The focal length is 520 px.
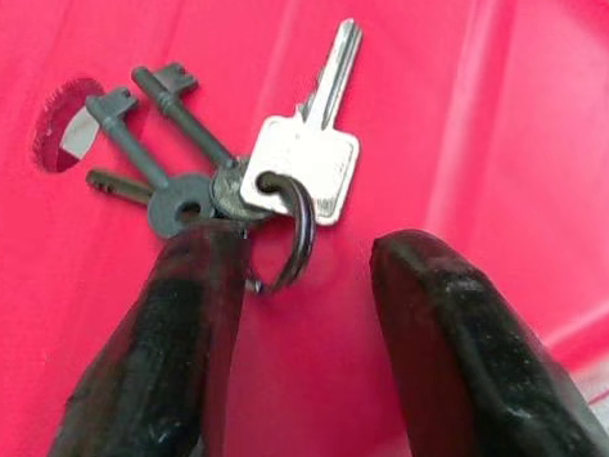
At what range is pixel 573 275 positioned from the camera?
0.09m

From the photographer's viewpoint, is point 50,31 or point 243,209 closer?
point 243,209

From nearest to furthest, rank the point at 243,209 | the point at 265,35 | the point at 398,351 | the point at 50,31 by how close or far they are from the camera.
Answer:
the point at 398,351, the point at 243,209, the point at 265,35, the point at 50,31

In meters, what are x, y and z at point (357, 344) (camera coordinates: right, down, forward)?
(0.010, 0.022, 0.099)

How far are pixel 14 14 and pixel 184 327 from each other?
0.17 metres

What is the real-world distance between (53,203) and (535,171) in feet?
0.40

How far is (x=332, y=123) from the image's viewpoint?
0.385 ft

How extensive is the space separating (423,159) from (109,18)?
0.375 ft

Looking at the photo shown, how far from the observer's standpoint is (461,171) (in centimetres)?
10.9

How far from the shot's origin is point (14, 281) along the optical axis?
0.14 meters

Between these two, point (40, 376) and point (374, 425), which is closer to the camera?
point (374, 425)

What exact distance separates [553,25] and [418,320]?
0.250ft

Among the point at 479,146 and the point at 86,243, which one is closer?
the point at 479,146

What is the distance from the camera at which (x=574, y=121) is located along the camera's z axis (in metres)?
0.11

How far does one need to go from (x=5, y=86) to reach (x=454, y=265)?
16.1 cm

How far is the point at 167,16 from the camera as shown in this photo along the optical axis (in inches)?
6.09

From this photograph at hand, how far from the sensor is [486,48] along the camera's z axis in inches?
4.65

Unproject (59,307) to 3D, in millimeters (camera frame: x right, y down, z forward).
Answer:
(-62, 20, 127)

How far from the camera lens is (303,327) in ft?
0.34

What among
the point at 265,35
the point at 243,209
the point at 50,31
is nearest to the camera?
the point at 243,209

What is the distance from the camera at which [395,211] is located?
0.11 metres

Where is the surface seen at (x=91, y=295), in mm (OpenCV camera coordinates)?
(-53, 17, 125)
